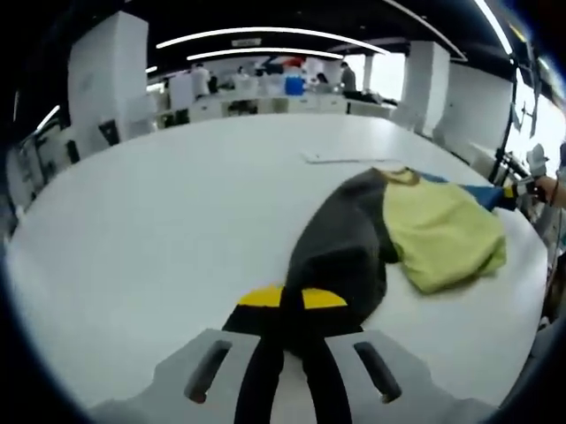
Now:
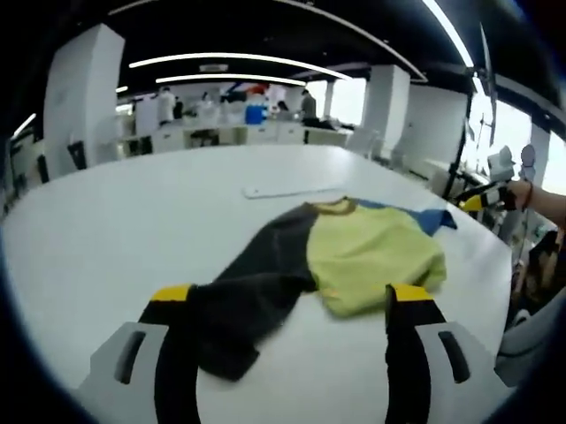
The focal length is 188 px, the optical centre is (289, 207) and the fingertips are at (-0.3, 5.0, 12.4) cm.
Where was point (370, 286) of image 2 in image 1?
[451, 262]
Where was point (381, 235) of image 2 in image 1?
[450, 209]
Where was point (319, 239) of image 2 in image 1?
[394, 209]
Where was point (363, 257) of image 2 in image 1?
[438, 231]
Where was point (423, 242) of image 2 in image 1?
[489, 221]
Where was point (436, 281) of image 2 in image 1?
[496, 265]
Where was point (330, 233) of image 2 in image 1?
[402, 203]
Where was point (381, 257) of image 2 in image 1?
[455, 233]
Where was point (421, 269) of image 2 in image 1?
[489, 250]
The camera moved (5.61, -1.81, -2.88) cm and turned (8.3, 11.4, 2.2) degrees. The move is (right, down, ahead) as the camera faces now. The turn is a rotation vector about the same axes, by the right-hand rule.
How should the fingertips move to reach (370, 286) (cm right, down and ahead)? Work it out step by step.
In image 1: (451, 262)
Lens distortion: too large to triangulate
Estimated depth ≈ 20.6 cm
Right of the camera ≈ 10.2 cm
Down from the camera ≈ 10.0 cm
Offset = (right, down, depth) - fingertips = (10.2, 10.0, 20.6) - (-0.3, 5.0, 12.4) = (10.5, 5.0, 8.2) cm
If I closed now, would that point be between the fingertips? no
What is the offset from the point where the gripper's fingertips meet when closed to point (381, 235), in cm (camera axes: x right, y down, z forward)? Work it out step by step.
In image 1: (450, 209)
Lens distortion: too large to triangulate
Estimated depth ≈ 28.1 cm
Right of the camera ≈ 15.1 cm
Down from the camera ≈ 4.6 cm
Offset = (right, down, depth) - fingertips = (15.1, 4.6, 28.1) - (-0.3, 5.0, 12.4) = (15.4, -0.4, 15.7) cm
If I closed now, would that point be between the fingertips? no
